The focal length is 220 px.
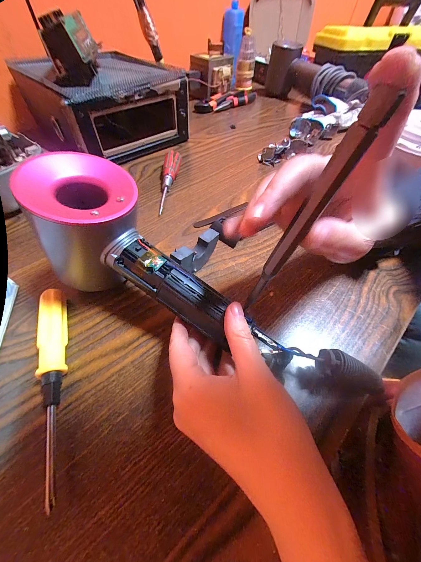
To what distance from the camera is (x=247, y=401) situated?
0.387ft

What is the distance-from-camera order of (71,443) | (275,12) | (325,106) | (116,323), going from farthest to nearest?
(275,12) → (325,106) → (116,323) → (71,443)

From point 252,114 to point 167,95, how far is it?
280mm

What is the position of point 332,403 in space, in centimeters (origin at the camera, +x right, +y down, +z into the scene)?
(9.6, 9.7, 17.2)

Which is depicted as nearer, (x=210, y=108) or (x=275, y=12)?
(x=210, y=108)

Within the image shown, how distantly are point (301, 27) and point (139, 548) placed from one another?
119.5cm

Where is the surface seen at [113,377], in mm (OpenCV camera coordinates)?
(-79, 79, 175)

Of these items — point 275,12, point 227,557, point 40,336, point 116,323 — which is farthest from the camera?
point 275,12

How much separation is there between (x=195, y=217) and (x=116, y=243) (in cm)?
15.6

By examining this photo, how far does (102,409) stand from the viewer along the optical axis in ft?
0.530

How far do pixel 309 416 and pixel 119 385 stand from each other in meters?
0.150

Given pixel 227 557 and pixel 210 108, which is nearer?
pixel 227 557

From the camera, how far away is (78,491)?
134 mm

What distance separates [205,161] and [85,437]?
0.414m

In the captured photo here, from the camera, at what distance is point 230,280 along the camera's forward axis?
0.790 feet

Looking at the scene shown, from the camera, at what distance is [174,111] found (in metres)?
0.390

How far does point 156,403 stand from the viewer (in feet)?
0.544

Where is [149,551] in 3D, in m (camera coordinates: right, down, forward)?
(-0.035, 0.154, 0.121)

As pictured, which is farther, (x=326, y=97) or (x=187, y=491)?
(x=326, y=97)

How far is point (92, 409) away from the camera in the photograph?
16.1 centimetres

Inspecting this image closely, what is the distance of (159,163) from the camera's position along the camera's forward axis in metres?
0.385

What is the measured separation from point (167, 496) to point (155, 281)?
0.458 ft

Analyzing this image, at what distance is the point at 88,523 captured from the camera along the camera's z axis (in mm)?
126
